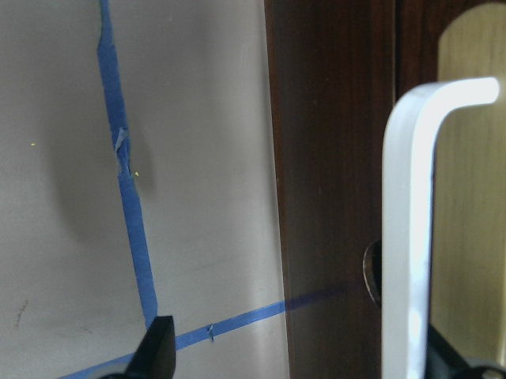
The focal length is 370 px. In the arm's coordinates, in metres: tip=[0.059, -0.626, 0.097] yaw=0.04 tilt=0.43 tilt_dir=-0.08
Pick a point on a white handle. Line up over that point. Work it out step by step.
White handle: pixel (411, 238)
Going straight down, the gripper lands at: (211, 252)
Error right in the picture ≈ 0.017 m
Error up in the picture ≈ 0.049 m
Picture right, in the arm's axes = (cos(yaw), sin(yaw)) = (cos(0.04), sin(0.04)) = (0.999, 0.040)
Picture up, in the arm's axes = (-sin(yaw), cos(yaw)) = (-0.040, 0.999)
Move = error right · picture right + error up · picture up = 0.017 · (0.999, 0.040) + 0.049 · (-0.040, 0.999) = (0.015, 0.050) m
New position = tip + move = (0.059, -0.626) + (0.015, 0.050) = (0.074, -0.576) m
Length of the move = √(0.015² + 0.050²) = 0.052 m
Lined up before the move (within 0.02 m)? 0.052 ≥ 0.02, so no
